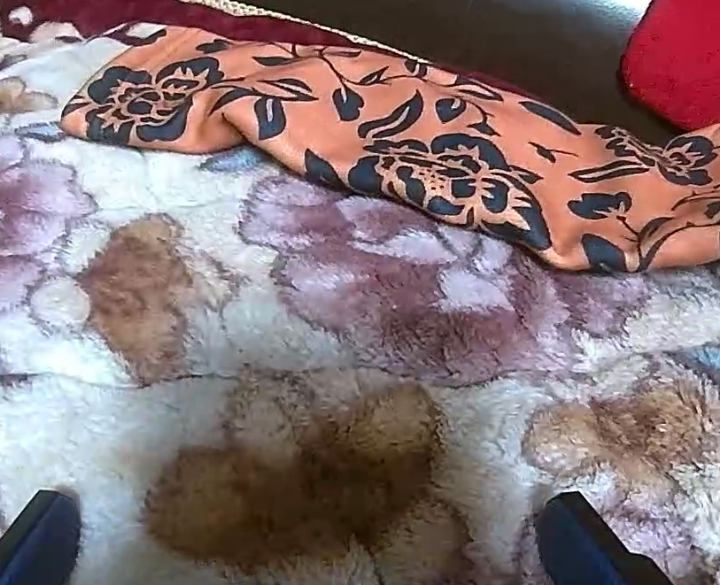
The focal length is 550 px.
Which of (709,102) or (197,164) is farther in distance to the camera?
(709,102)

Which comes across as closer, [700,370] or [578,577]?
[578,577]

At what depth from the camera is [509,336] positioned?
152mm

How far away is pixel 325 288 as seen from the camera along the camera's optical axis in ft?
0.517

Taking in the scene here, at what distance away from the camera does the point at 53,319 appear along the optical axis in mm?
136

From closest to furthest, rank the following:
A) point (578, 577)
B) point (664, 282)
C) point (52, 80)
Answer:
point (578, 577), point (664, 282), point (52, 80)

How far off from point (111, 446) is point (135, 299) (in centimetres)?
4.7

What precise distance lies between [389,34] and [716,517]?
0.337m

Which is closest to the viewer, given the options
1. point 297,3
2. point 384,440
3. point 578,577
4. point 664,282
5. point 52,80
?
point 578,577

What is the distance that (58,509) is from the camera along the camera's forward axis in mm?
89

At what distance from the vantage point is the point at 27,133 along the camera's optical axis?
205 millimetres

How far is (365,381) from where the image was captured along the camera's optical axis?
0.441 ft

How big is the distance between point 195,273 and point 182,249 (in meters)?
0.013

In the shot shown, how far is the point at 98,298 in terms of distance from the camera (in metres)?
0.143

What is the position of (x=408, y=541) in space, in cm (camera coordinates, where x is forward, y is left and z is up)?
(10.6, -1.1, -5.2)

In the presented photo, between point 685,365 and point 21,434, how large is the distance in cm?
18.7

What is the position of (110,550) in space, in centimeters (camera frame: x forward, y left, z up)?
(9.4, 5.1, -5.3)

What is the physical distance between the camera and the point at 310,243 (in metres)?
0.171

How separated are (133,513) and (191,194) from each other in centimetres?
11.6

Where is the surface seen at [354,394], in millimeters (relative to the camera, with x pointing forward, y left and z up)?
(131, 1, -25)

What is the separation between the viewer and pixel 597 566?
0.265 feet

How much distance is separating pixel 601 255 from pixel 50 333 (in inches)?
6.82
